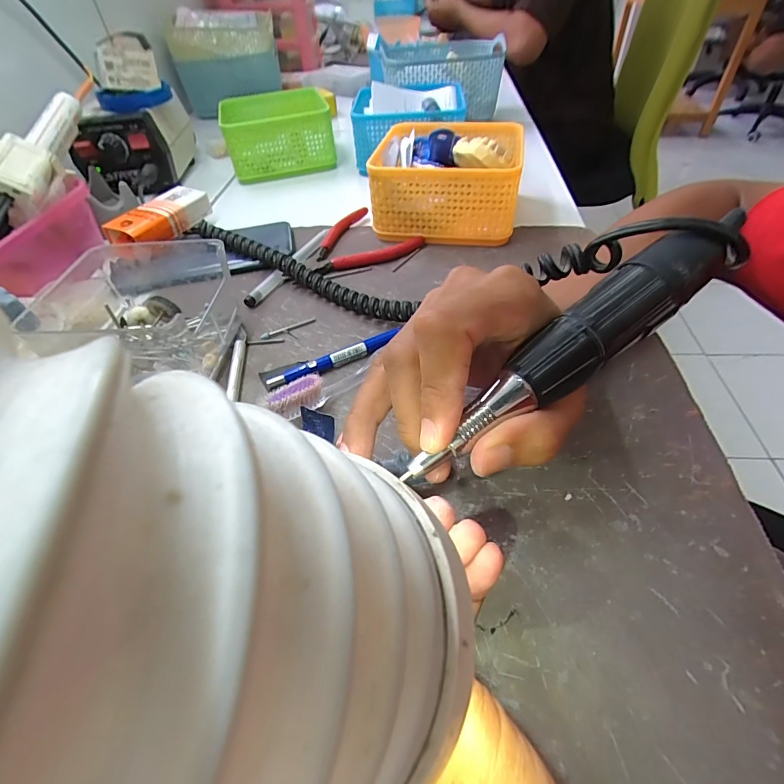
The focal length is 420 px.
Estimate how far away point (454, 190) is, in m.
0.37
